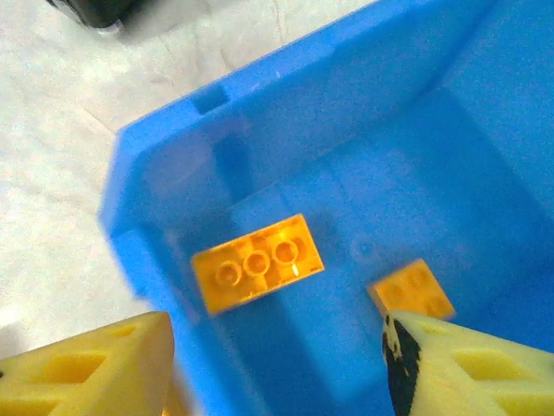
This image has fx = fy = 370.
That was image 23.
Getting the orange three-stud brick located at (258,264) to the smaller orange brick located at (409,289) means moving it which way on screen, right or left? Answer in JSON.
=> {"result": "right"}
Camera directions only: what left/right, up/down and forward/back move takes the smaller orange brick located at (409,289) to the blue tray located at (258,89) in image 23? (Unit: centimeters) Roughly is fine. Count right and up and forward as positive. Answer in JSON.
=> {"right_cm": -8, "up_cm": 9, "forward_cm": -7}
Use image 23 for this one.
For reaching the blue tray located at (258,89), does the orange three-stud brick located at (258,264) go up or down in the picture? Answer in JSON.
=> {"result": "up"}
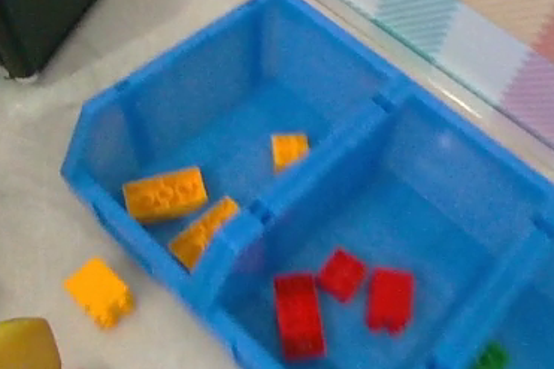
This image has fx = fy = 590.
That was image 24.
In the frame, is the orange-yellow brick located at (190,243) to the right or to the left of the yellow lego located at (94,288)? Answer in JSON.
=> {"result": "right"}
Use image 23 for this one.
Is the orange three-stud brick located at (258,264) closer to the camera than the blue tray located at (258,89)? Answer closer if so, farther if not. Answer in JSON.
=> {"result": "farther"}
